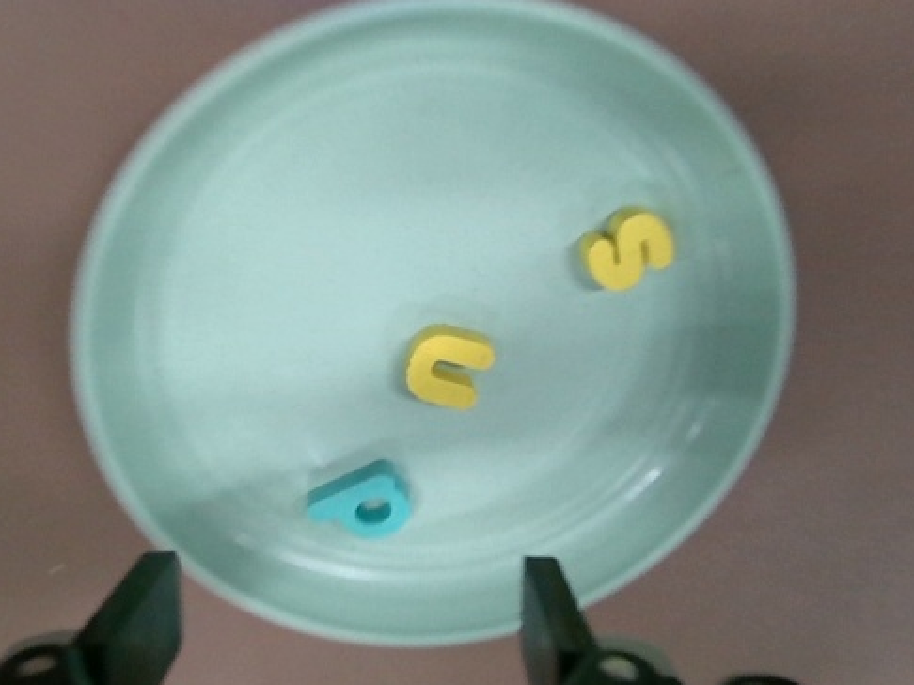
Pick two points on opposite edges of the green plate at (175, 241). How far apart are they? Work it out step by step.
Physical span ~ 19.5 cm
Opposite edges: (91, 442), (775, 193)
Apparent span = sqrt((775 - 91)**2 + (442 - 193)**2) = 728 px
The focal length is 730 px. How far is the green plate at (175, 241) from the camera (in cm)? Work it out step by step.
Distance from the camera = focal length * physical span / apparent span = 730 * 19.5 / 728 = 19.6 cm
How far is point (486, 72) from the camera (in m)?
0.187
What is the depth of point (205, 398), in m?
0.219
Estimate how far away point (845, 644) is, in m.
0.298
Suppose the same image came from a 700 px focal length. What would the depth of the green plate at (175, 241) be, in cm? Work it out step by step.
Distance from the camera = focal length * physical span / apparent span = 700 * 19.5 / 728 = 18.8 cm
